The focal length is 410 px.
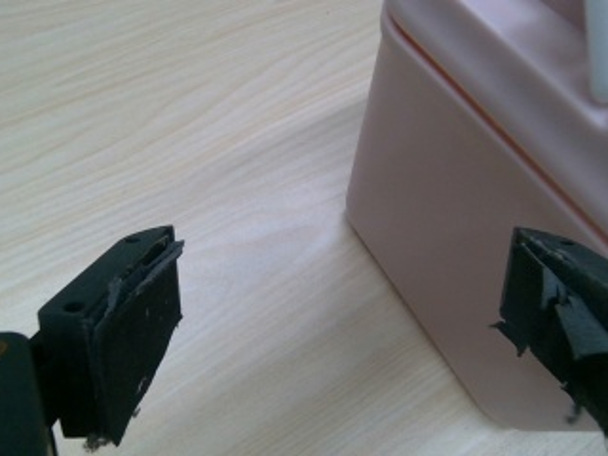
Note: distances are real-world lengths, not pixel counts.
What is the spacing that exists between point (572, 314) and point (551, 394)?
95 mm

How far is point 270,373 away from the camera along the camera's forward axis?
0.20 metres

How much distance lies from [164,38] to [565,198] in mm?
293

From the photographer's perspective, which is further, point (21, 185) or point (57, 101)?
point (57, 101)

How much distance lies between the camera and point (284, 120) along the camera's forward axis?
273 mm

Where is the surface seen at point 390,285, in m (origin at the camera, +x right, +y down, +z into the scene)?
(0.046, 0.031, 0.221)

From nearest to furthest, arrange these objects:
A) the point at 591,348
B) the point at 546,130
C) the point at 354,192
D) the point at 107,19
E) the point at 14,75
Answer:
the point at 591,348
the point at 546,130
the point at 354,192
the point at 14,75
the point at 107,19

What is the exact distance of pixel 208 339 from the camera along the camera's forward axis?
205 millimetres

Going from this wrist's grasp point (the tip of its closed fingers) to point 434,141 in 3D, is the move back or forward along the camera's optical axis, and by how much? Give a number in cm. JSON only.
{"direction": "forward", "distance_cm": 2.8}

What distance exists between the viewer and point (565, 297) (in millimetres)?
76

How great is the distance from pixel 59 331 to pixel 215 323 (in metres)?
0.15

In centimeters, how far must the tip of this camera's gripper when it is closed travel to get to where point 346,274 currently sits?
11.2

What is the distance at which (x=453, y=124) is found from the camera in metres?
0.13

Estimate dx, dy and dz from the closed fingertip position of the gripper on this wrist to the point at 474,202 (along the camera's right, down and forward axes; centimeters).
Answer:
(4.8, -1.6, 2.5)

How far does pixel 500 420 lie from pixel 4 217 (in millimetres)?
279

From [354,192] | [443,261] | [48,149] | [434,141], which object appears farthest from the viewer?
[48,149]

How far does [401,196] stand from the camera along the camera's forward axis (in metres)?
0.17

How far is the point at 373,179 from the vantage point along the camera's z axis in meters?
0.19

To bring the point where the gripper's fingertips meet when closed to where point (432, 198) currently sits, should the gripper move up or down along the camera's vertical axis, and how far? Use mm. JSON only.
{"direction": "up", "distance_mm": 19}

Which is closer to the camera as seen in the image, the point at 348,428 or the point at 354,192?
the point at 348,428

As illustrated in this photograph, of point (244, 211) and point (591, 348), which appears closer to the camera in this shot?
point (591, 348)

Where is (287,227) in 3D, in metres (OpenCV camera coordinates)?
(-0.009, -0.001, 0.235)

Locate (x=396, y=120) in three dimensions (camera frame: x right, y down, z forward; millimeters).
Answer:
(35, -40, 155)

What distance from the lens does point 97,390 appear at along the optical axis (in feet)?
0.21

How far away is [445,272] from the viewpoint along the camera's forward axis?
17.1cm

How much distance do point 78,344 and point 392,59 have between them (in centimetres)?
12.6

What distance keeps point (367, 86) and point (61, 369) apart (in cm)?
27.0
